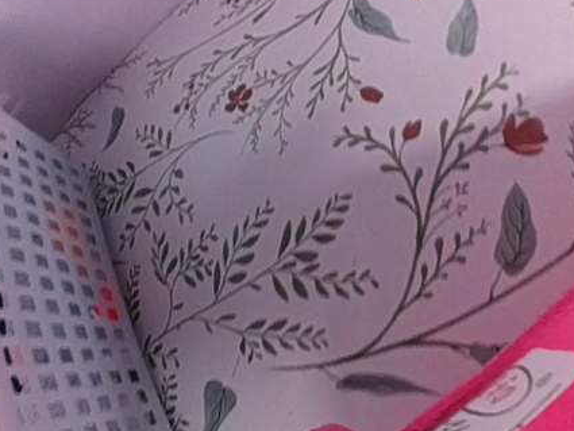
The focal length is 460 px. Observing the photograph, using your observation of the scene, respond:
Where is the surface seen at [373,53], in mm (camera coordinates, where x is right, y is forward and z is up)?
(35, 179, 67)

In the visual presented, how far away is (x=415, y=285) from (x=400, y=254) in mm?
13

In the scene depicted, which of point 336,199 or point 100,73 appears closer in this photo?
point 336,199

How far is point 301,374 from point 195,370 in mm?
58

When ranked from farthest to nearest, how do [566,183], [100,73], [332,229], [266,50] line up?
[100,73] > [266,50] > [332,229] > [566,183]

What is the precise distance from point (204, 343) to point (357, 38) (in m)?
0.151

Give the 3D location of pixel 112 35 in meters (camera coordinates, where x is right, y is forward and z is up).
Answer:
(-0.103, 0.244, 0.105)

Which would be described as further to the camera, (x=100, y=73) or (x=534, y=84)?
(x=100, y=73)

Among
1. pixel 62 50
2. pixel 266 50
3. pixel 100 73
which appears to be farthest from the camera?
pixel 100 73

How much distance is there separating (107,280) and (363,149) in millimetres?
141

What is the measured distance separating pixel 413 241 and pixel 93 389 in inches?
5.47

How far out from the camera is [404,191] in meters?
0.167

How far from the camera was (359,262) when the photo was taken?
172mm

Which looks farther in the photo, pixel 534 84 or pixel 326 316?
pixel 326 316

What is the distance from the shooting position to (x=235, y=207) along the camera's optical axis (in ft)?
0.671

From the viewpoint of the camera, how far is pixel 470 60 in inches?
6.24

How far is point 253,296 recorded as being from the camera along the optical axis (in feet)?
0.638

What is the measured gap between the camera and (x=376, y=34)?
180mm

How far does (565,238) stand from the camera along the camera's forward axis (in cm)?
13.5

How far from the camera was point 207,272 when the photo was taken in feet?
0.684

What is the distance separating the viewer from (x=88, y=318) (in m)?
0.189

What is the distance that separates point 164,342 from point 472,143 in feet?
0.552

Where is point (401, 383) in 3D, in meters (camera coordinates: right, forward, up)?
(0.042, 0.158, -0.062)
